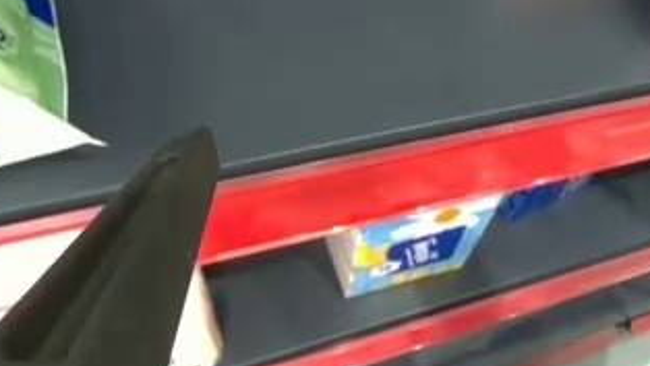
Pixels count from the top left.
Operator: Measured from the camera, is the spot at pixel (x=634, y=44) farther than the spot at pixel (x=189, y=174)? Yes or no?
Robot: Yes
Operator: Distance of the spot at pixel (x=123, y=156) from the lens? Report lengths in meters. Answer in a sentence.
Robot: Judging by eye, the spot at pixel (x=123, y=156) is 0.319 metres from the camera.
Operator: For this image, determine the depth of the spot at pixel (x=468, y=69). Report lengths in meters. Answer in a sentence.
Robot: From where the picture was taken, the spot at pixel (x=468, y=69) is about 0.354 metres away.
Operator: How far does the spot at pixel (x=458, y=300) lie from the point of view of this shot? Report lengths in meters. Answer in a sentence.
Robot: The spot at pixel (x=458, y=300) sits 0.728 metres from the camera.
